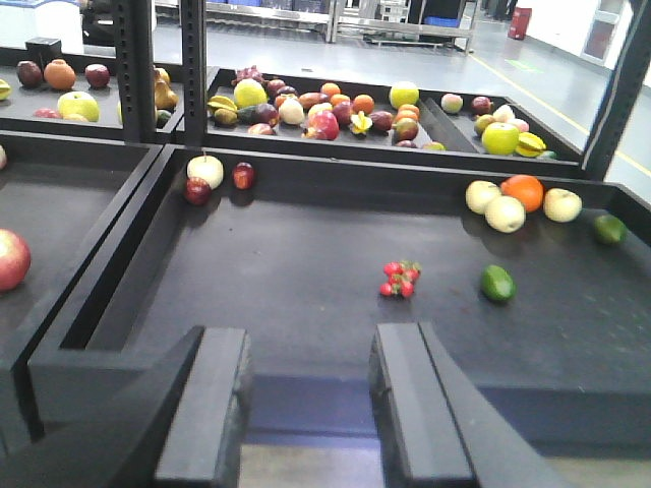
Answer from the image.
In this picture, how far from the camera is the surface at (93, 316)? 69.1 cm
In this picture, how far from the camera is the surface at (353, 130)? 157.4 cm
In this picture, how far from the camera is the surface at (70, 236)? 91.8 cm
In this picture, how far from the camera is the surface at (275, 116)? 150.7 cm
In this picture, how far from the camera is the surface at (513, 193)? 116.6 cm
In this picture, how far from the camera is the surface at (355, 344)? 74.9 cm
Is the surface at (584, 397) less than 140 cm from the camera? Yes
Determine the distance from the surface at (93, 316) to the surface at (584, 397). 64.5 cm
